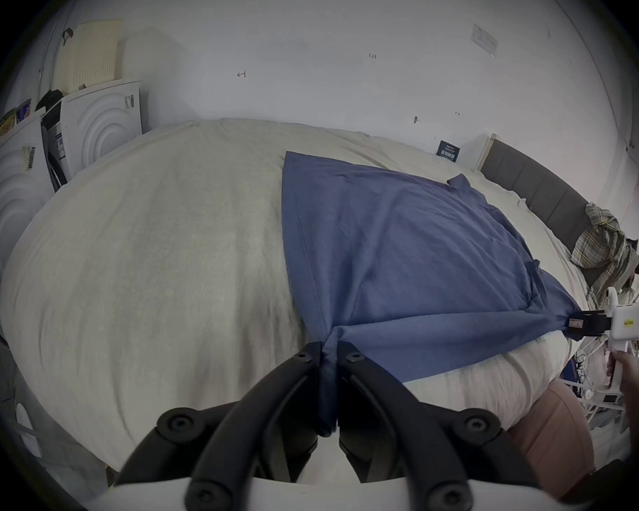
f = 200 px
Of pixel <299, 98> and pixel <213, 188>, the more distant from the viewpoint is pixel <299, 98>.
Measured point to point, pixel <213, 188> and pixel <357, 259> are 241 mm apart.
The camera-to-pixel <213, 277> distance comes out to 171 mm.
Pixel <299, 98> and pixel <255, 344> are 1115 mm apart.
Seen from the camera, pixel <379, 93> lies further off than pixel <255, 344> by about 668 mm.
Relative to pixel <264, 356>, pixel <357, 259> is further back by 60 mm.
